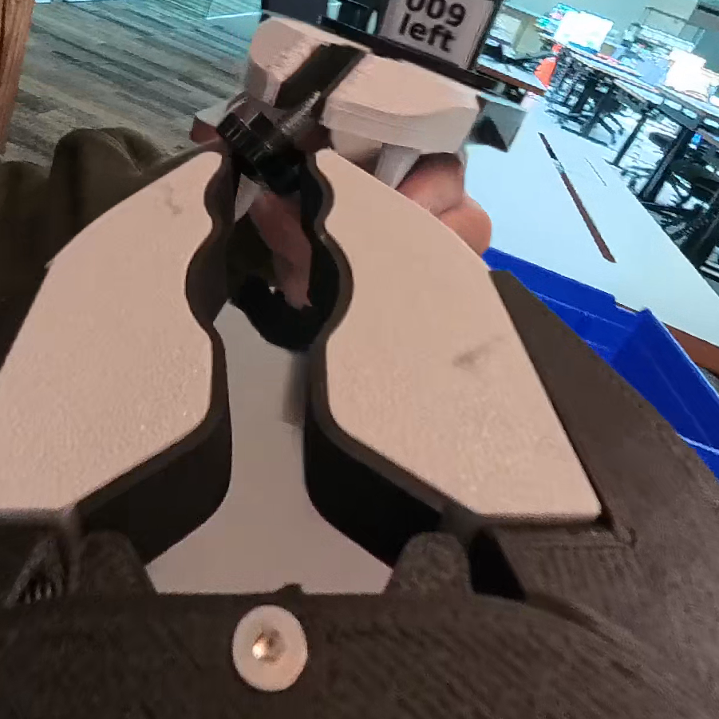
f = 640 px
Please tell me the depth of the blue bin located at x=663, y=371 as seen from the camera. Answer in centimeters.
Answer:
roughly 60.4 centimetres
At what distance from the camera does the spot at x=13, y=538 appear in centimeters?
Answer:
roughly 6.3 centimetres
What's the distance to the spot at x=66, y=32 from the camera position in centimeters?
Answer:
roughly 333.4 centimetres
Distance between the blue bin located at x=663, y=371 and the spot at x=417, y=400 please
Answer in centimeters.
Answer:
roughly 57.8 centimetres
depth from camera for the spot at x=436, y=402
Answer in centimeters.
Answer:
roughly 8.0 centimetres
